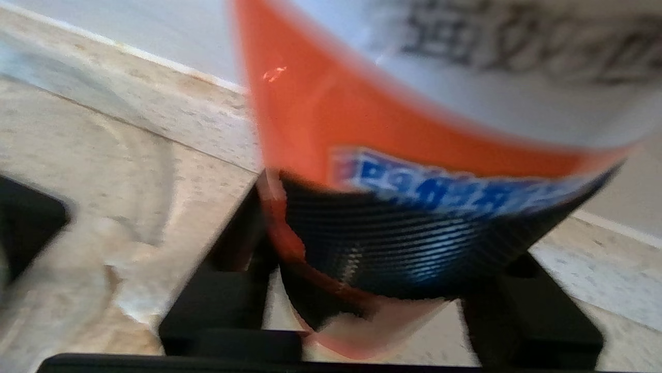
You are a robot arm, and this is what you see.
<question>Between the spot at pixel (603, 216) and the spot at pixel (152, 236), what's the distance?
A. 13 cm
B. 34 cm
C. 21 cm</question>
<answer>C. 21 cm</answer>
<question>What distance separates the spot at pixel (72, 339) from the spot at pixel (190, 208)?
A. 7 cm
B. 4 cm
C. 3 cm
D. 11 cm</question>
<answer>A. 7 cm</answer>
<question>From where this photo was taken, how far away is the spot at pixel (183, 20)?
A. 5 cm
B. 9 cm
C. 16 cm
D. 3 cm</question>
<answer>C. 16 cm</answer>
<question>Please report the distance between the lens and the spot at pixel (603, 216).
A. 15 cm
B. 31 cm</question>
<answer>A. 15 cm</answer>
